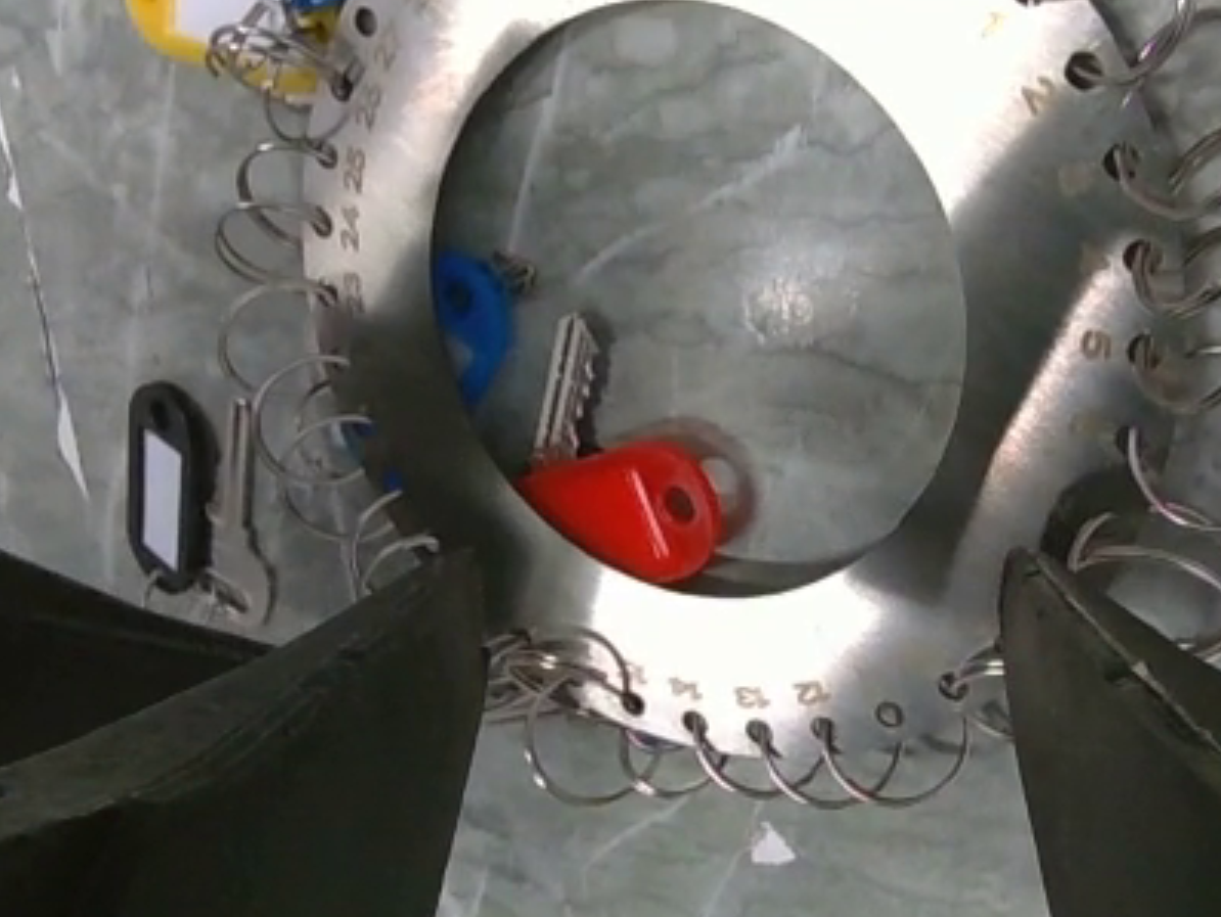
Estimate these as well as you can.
the bare silver key near 578,351 distance from lens (centimeters) = 18.9
depth at the red-headed key near 639,504 (centimeters) = 18.4
width of the red-headed key near 639,504 in scene (centimeters) = 2.0
